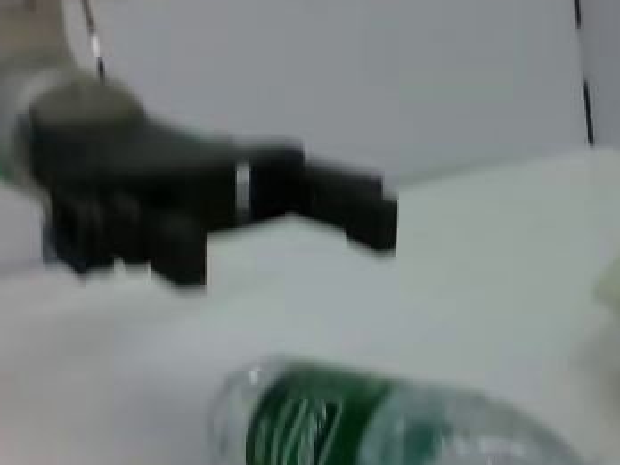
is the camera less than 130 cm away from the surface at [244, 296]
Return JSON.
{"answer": true}
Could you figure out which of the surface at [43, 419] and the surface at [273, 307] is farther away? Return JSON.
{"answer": "surface at [273, 307]"}
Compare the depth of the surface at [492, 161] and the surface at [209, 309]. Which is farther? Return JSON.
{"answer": "surface at [492, 161]"}
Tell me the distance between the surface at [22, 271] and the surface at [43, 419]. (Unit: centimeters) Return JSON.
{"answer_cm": 31.1}
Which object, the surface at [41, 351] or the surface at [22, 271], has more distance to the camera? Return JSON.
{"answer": "surface at [22, 271]"}
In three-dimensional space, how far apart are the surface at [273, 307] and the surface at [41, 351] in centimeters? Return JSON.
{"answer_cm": 14.0}
